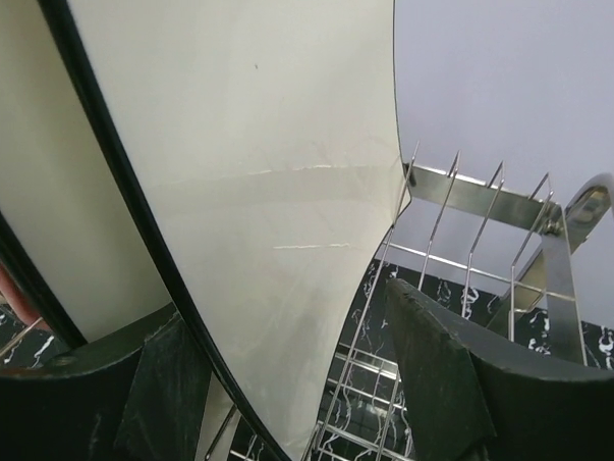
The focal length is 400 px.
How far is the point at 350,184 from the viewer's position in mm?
215

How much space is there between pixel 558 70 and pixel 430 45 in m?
0.144

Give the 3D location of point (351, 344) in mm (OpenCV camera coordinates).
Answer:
(67, 170, 588)

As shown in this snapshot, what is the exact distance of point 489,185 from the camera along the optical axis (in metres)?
0.283

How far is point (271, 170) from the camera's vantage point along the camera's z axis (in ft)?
0.460

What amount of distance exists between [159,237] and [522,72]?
0.495 m

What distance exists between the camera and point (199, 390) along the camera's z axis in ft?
0.381

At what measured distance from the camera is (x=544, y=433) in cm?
5.6

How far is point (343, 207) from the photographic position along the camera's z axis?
0.690 feet

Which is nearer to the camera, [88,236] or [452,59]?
[88,236]

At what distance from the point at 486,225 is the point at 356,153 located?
0.456m

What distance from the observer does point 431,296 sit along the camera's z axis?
672mm

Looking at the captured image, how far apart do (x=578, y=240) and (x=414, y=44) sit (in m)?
0.311

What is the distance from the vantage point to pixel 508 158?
522 millimetres

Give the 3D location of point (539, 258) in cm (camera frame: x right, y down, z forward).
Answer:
(17.4, 2.1, 29.2)

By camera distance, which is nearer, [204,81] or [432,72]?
[204,81]

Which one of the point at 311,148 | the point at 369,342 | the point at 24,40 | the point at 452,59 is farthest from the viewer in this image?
the point at 369,342

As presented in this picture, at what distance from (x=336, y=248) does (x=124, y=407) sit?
5.86 inches

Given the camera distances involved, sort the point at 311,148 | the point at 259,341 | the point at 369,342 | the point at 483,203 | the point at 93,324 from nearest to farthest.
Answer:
the point at 93,324 → the point at 259,341 → the point at 311,148 → the point at 483,203 → the point at 369,342

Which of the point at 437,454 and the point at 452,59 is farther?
the point at 452,59

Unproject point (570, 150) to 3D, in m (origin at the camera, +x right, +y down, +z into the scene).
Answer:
(0.330, -0.100, 0.489)

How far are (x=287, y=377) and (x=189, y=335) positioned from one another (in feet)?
0.231

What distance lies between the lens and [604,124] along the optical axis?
18.03 inches
